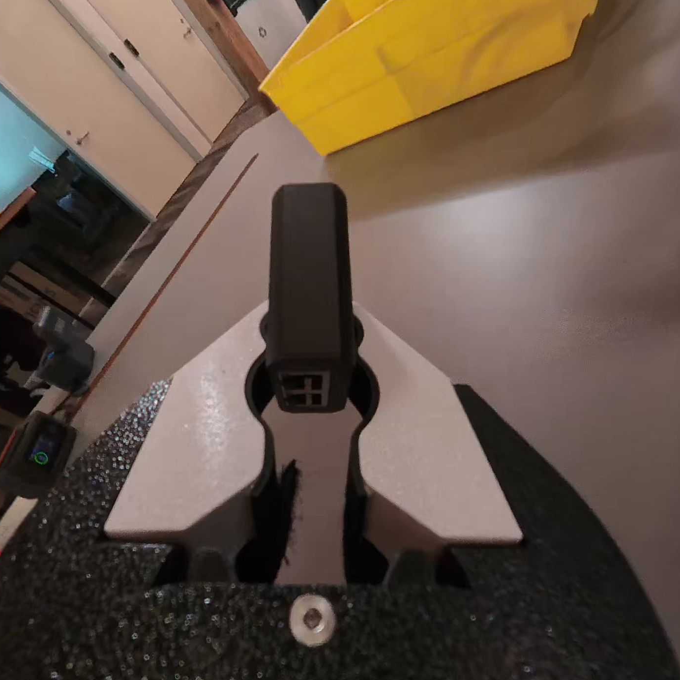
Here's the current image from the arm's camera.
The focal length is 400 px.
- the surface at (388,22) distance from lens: 333 millimeters
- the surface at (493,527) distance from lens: 66 millimeters
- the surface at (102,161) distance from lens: 3624 millimeters
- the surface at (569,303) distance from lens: 200 millimeters
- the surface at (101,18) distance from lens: 3578 millimeters
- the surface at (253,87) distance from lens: 3400 millimeters
